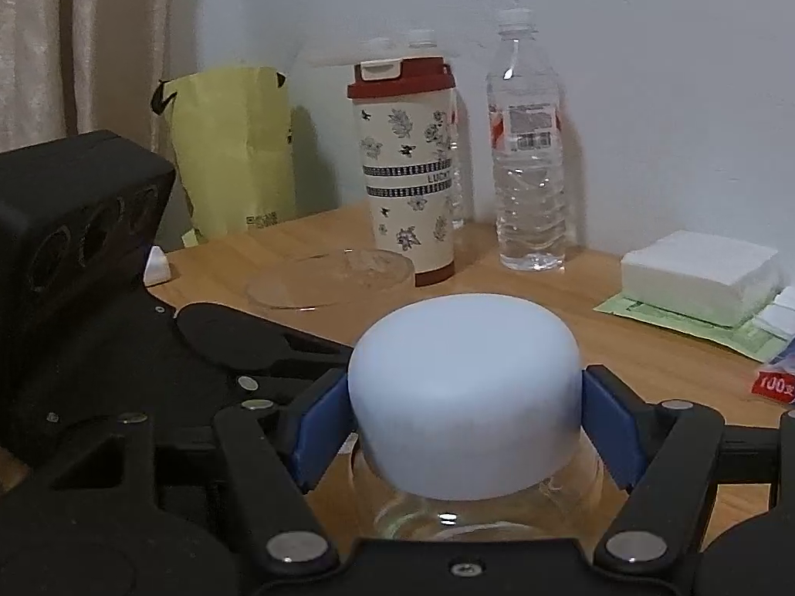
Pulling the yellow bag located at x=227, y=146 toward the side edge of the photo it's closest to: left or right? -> left
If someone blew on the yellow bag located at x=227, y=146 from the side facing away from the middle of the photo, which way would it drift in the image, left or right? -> right
